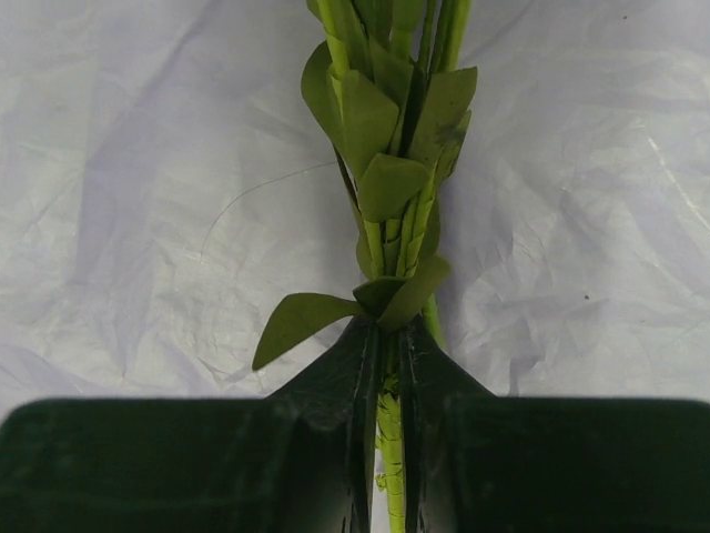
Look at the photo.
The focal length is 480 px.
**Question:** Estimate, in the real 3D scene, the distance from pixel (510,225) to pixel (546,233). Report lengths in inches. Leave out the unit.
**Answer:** 0.4

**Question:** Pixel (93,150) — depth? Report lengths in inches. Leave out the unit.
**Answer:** 6.2

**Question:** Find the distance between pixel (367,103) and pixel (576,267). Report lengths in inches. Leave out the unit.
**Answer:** 3.0

